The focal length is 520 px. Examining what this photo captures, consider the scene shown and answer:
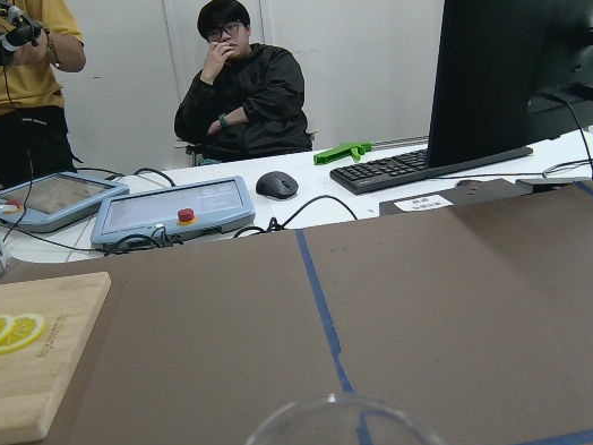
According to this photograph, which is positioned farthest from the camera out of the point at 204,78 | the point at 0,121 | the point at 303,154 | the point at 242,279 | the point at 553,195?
the point at 204,78

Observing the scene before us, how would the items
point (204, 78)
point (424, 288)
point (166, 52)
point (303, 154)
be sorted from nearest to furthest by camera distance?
point (424, 288) < point (303, 154) < point (204, 78) < point (166, 52)

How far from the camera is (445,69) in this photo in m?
0.695

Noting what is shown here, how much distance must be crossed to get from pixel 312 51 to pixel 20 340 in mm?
2218

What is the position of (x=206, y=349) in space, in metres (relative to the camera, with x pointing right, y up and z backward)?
(-0.083, -0.117, -0.483)

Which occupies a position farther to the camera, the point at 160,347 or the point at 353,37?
the point at 353,37

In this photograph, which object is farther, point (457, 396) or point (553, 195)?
point (553, 195)

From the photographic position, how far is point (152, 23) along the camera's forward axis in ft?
7.577

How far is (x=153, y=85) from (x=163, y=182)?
1357 millimetres

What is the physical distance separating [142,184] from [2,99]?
63.8 centimetres

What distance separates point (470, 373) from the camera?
42.2 centimetres

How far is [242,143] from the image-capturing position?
1888 mm

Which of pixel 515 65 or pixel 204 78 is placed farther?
pixel 204 78

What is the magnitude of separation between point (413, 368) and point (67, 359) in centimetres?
30.0

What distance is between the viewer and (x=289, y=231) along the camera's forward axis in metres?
0.694

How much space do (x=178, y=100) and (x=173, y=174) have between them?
1287 millimetres

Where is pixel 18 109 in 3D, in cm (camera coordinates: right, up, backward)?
(-81.7, 33.3, -153.8)

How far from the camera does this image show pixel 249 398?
0.419m

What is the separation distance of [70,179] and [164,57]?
1.310m

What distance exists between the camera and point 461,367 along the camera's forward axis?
43.0cm

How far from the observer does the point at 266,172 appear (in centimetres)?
122.9

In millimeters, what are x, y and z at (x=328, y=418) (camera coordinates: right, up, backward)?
(24, -147, -393)

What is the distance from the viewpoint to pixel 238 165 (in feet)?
4.294
